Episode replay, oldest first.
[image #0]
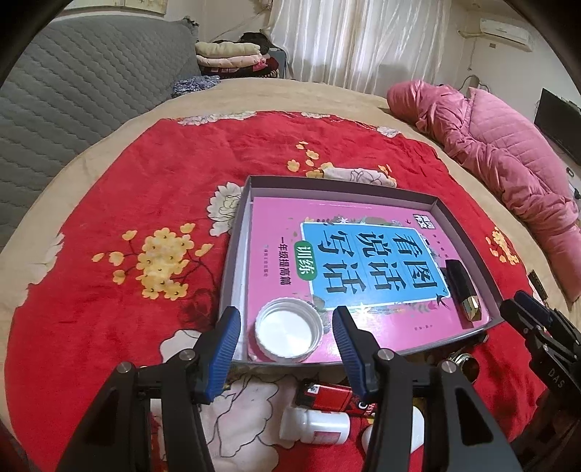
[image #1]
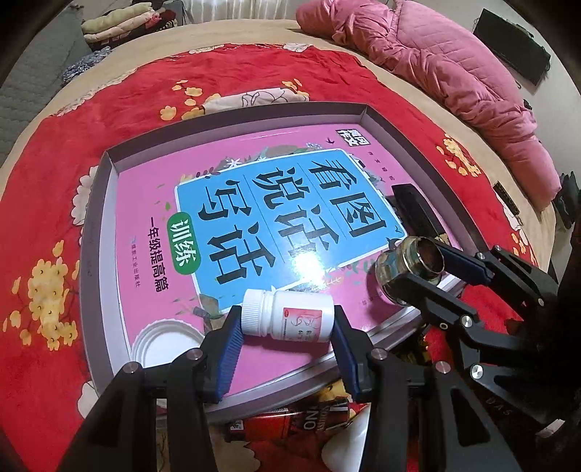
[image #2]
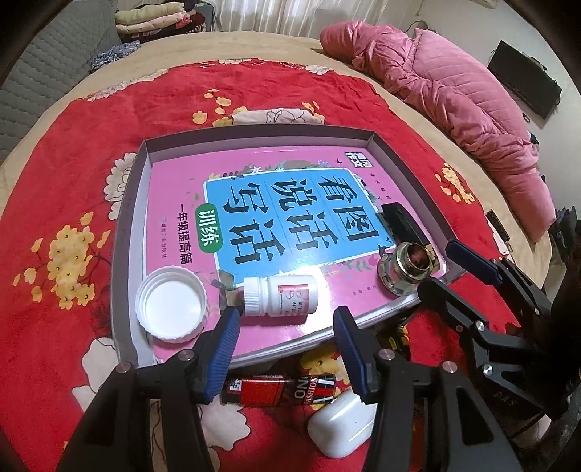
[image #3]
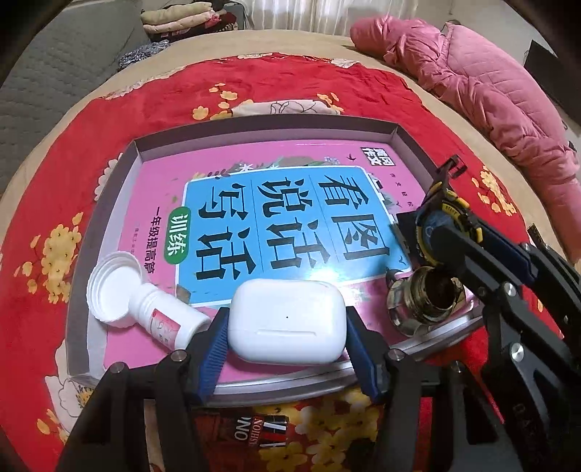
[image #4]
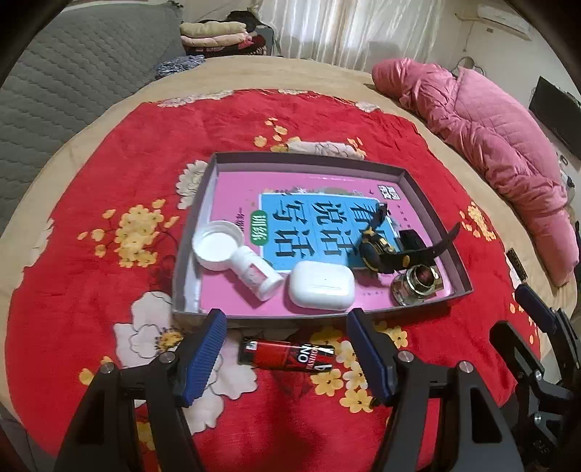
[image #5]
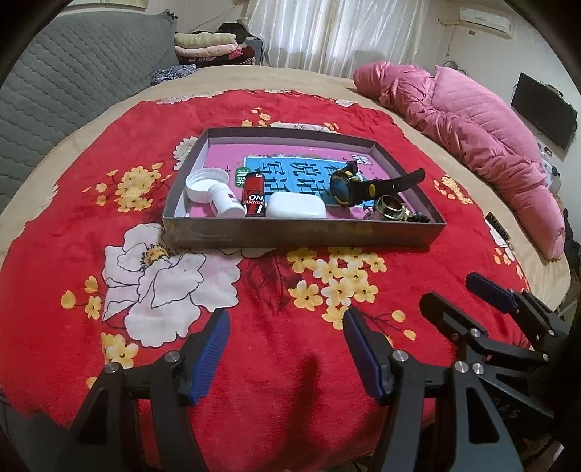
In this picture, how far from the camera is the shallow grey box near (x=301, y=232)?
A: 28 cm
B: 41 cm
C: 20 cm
C: 20 cm
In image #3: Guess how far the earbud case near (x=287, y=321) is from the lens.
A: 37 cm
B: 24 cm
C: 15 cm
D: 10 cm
D: 10 cm
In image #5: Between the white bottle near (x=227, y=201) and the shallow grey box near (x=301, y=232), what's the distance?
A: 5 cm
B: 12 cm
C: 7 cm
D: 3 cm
C: 7 cm
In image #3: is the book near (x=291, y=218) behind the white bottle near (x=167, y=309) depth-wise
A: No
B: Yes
B: Yes
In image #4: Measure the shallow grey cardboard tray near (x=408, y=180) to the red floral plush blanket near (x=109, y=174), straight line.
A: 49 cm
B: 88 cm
A: 49 cm
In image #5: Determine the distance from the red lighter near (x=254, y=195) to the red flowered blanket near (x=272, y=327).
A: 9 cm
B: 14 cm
B: 14 cm
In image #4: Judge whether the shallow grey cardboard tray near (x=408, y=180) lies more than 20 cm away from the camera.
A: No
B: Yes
B: Yes
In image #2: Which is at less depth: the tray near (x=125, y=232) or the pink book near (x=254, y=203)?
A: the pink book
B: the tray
B: the tray
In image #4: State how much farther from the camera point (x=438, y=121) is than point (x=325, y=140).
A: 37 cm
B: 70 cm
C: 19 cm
C: 19 cm
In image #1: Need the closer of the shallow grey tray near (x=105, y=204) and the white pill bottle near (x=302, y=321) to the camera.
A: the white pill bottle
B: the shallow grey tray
A: the white pill bottle
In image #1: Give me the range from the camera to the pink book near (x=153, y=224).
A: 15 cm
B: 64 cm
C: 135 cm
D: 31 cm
A: 15 cm
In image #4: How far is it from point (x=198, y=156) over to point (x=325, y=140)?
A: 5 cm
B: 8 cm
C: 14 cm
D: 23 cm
D: 23 cm
